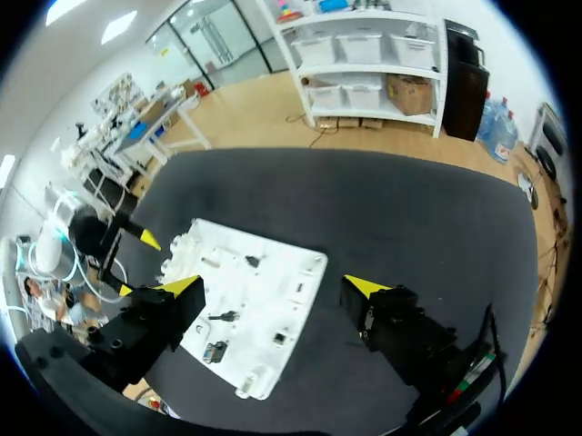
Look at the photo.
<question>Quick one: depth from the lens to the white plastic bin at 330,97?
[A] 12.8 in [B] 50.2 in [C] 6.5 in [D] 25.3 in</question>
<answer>B</answer>
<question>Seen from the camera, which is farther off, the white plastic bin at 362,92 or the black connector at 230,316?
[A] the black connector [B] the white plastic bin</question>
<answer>B</answer>
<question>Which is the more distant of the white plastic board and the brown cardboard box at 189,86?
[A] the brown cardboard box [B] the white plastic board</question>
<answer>A</answer>
